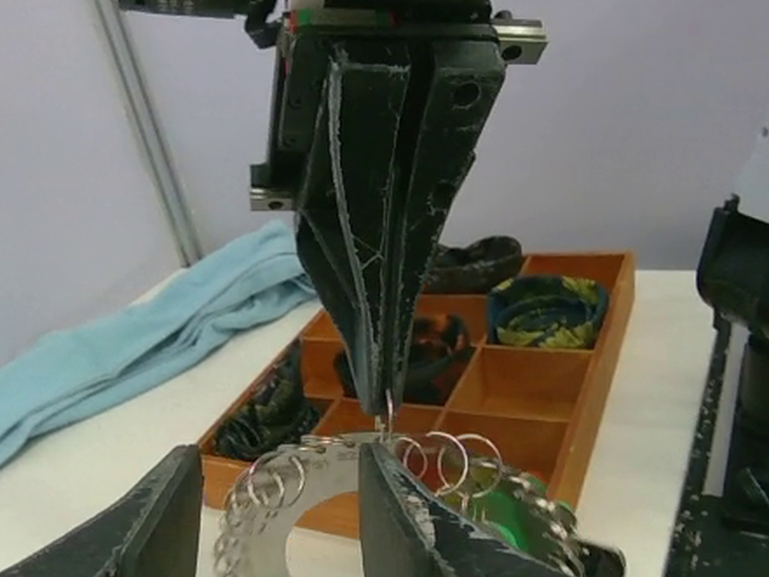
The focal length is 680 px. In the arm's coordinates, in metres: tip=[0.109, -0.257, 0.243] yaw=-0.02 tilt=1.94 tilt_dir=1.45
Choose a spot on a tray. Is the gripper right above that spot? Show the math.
Tray: at (534, 401)
Going straight down, the gripper lands: below the image
Offset right in the image ≈ 0.142 m
Offset up in the image ≈ 0.318 m
Image right, in the arm's axes = (cos(yaw), sin(yaw)) = (cos(-0.02), sin(-0.02)) = (1.000, -0.020)
Image up, in the arm's axes = (-sin(yaw), cos(yaw)) = (0.020, 1.000)
Move = offset right * image right + offset up * image up = 0.142 * (1.000, -0.020) + 0.318 * (0.020, 1.000) = (0.148, 0.315) m
New position = tip + move = (0.109, -0.257) + (0.148, 0.315) = (0.257, 0.058) m
Distance to move = sqrt(0.148^2 + 0.315^2) = 0.348 m
Lined up (within 0.02 m)? 0.348 >= 0.02, so no
